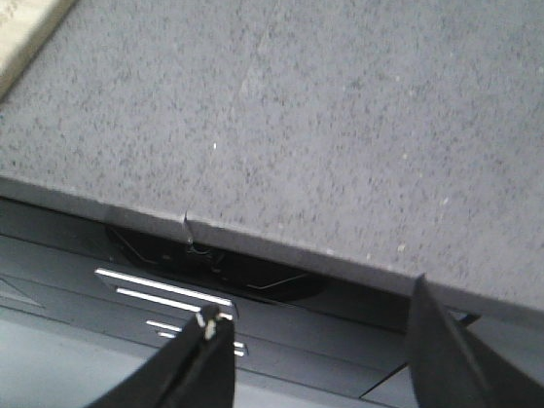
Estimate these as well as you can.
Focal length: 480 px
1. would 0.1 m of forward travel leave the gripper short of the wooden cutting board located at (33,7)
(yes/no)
yes
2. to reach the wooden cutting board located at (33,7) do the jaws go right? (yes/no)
no
